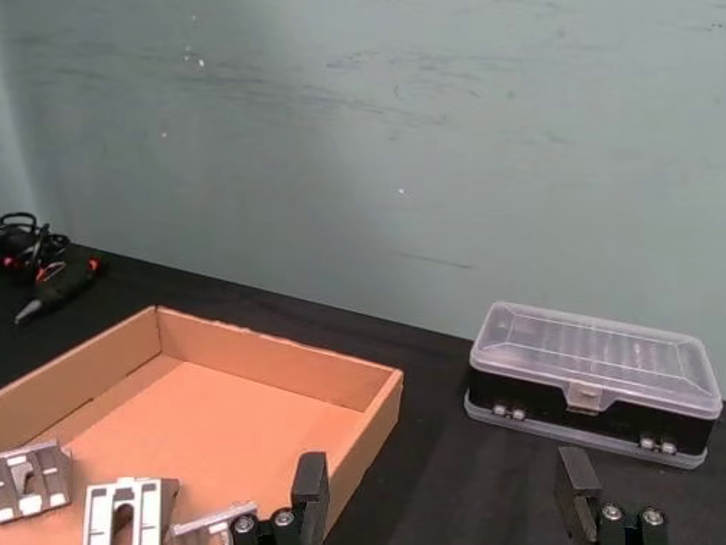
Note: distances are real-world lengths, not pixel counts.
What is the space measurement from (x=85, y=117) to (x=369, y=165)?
0.524 m

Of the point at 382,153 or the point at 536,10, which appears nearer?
the point at 536,10

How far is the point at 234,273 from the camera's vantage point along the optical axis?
0.945 m

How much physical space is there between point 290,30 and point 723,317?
0.644 meters

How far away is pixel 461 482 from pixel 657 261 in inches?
17.50

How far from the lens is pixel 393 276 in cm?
81.0

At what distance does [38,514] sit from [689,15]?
67.4 centimetres

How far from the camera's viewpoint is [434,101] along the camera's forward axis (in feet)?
2.280

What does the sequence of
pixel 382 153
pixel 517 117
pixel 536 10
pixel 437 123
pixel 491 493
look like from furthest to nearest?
1. pixel 382 153
2. pixel 437 123
3. pixel 517 117
4. pixel 536 10
5. pixel 491 493

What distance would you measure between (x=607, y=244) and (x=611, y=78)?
190 mm

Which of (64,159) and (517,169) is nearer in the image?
(517,169)

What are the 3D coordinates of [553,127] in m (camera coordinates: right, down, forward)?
(0.221, -0.168, 0.643)

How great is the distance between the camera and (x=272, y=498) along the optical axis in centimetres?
31.5

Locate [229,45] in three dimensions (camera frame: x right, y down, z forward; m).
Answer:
(-0.183, -0.315, 0.795)

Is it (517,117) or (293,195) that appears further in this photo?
(293,195)

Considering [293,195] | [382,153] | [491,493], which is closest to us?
[491,493]

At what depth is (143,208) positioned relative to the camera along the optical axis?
3.225 ft

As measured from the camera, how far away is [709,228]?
60.5 centimetres

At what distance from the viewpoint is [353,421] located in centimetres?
37.7

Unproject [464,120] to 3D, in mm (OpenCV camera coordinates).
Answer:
(125, -186, 686)

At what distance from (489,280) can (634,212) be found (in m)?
0.200

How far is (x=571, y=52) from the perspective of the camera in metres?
0.607

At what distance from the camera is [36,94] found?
99.9 cm
